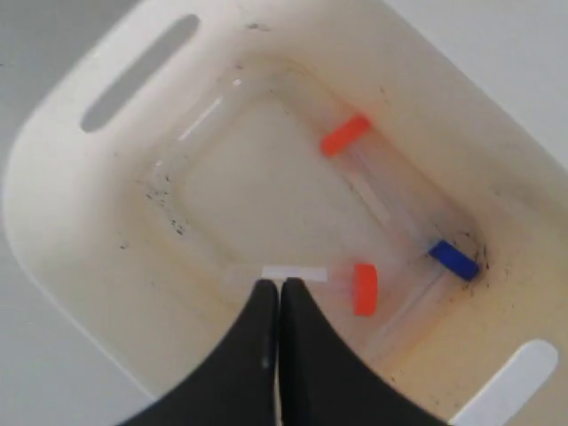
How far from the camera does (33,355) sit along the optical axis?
1.043 feet

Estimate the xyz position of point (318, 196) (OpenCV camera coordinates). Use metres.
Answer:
(0.026, 0.002, 0.315)

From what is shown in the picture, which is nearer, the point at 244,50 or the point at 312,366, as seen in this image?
the point at 312,366

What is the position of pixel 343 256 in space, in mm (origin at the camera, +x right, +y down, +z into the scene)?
(43, 45, 314)

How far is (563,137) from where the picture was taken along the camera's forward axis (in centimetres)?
31.3

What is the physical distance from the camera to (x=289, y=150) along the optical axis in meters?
0.316

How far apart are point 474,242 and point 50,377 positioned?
31.8cm

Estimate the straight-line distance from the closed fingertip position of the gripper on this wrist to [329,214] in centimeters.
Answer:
19.9

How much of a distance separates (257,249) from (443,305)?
0.449 ft

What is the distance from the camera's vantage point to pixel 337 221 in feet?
1.033

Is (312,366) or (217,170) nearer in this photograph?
(312,366)

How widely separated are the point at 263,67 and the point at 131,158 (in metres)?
0.113

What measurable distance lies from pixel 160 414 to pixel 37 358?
0.315 meters

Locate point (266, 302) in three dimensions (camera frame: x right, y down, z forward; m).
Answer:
(-0.004, 0.025, 0.100)

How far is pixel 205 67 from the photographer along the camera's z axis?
11.24 inches

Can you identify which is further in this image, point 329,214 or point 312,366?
point 329,214

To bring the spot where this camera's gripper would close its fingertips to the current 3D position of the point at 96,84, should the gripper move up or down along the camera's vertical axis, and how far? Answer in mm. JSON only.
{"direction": "up", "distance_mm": 83}

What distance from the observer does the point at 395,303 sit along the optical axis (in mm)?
313

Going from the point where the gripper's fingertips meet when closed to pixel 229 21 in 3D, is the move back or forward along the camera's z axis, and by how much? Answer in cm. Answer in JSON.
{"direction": "forward", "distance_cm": 13.5}

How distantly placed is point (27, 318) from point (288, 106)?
0.797 ft

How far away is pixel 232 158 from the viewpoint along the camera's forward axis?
12.47 inches

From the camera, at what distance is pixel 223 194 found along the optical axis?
317mm

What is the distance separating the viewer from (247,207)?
316 mm

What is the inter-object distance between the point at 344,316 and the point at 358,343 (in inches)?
0.86

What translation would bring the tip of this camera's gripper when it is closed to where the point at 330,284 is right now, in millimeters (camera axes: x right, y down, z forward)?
(35, 33, 194)
